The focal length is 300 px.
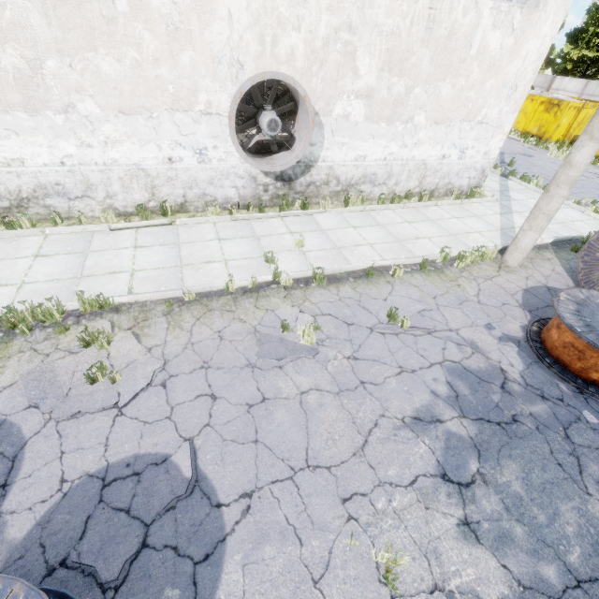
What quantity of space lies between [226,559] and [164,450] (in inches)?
57.4

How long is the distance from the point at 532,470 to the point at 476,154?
10847 mm

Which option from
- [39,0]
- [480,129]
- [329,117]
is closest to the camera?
[39,0]

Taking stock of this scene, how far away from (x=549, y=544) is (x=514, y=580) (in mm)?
692

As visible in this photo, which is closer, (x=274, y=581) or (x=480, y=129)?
(x=274, y=581)

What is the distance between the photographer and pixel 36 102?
633 centimetres

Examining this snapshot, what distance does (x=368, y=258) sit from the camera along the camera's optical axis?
785 cm

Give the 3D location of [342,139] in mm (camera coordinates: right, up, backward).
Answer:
(1281, 4799, -9008)

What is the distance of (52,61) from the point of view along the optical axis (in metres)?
6.04

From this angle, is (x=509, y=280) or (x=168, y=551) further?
(x=509, y=280)

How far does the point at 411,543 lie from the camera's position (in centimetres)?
338

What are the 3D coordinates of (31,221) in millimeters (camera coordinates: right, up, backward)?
(-6659, 1941, -7438)

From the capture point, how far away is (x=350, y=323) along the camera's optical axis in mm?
5957

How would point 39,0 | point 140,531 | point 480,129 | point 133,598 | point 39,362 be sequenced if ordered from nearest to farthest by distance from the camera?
point 133,598 < point 140,531 < point 39,362 < point 39,0 < point 480,129

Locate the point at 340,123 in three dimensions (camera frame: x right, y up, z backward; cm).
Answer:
(118, 511, -867)

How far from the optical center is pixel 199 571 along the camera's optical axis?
3.05 meters

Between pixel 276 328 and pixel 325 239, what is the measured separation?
12.2 feet

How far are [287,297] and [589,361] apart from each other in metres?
5.49

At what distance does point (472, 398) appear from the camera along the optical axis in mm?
4902

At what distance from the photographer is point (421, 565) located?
10.6 ft

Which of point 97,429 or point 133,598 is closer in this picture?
point 133,598

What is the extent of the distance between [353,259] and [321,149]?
12.3 ft

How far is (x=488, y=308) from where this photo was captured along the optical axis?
6.72m
